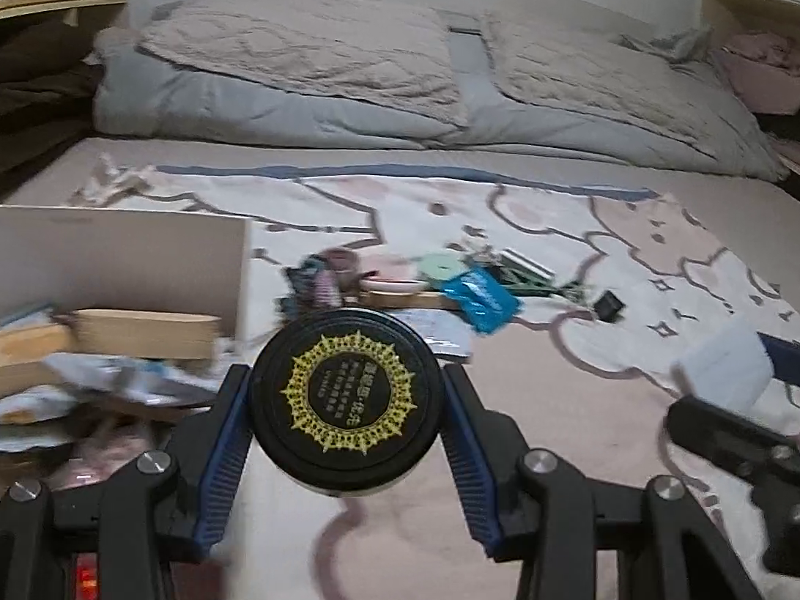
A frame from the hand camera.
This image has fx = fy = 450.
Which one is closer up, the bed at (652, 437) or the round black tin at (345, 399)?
The round black tin, I think.
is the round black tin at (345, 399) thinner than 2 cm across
no
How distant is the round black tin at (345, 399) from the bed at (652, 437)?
approx 0.302 m
